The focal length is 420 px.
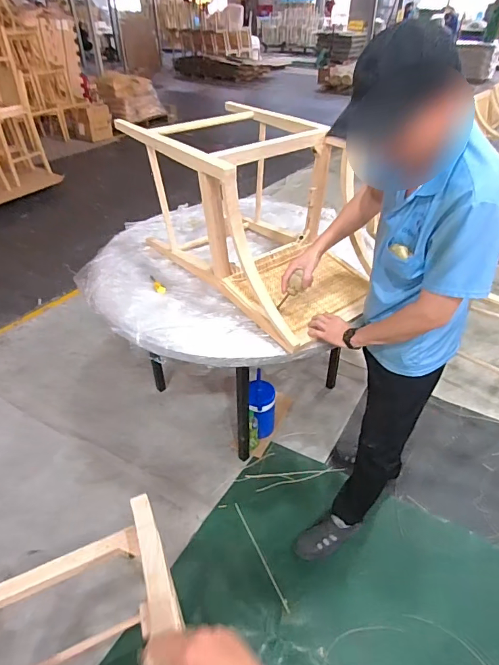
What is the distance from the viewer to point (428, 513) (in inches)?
66.00

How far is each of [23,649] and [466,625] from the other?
141.7 cm

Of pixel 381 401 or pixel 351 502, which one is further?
pixel 351 502

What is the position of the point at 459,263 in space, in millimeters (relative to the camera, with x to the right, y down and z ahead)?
(439, -145, 878)

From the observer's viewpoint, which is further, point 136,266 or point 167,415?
point 167,415

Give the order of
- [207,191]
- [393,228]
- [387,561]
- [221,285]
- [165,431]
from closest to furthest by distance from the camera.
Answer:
[393,228], [207,191], [221,285], [387,561], [165,431]

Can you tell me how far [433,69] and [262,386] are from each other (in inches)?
49.17

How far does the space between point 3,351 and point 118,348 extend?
65.0 centimetres

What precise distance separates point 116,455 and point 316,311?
3.891 feet

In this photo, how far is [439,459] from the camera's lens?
184.6 cm

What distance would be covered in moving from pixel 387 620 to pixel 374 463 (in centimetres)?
51.5

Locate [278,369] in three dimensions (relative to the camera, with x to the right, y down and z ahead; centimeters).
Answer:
(15.9, 20.4, 232.0)

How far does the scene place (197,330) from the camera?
1329 mm

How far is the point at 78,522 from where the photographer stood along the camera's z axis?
1.683 metres

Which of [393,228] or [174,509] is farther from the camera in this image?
[174,509]

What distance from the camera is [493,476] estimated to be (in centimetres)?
177.8

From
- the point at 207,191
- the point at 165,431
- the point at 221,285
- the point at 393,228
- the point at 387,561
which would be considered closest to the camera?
the point at 393,228

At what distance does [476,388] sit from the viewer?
7.206ft

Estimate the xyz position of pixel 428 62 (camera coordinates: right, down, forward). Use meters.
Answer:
(0.312, -0.471, 0.731)

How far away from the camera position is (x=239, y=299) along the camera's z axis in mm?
1374

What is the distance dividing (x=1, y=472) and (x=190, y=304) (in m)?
1.222

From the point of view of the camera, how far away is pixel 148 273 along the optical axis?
1.591 meters

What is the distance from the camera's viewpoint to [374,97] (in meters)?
0.821
